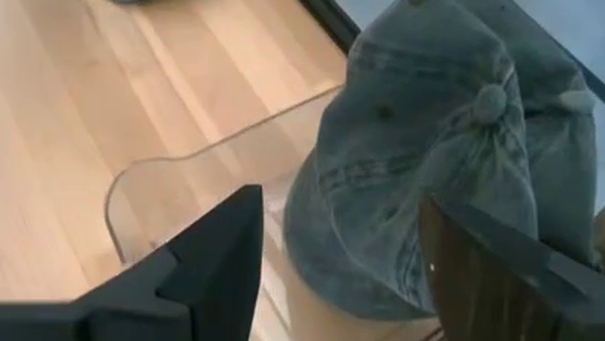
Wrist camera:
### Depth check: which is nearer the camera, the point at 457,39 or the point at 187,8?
the point at 457,39

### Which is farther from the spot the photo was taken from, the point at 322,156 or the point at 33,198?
the point at 33,198

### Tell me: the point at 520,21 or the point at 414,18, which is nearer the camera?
the point at 414,18

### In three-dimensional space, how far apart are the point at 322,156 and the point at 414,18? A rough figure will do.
10 cm

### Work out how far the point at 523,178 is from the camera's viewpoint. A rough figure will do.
18 cm

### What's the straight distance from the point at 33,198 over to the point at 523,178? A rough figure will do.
34 cm

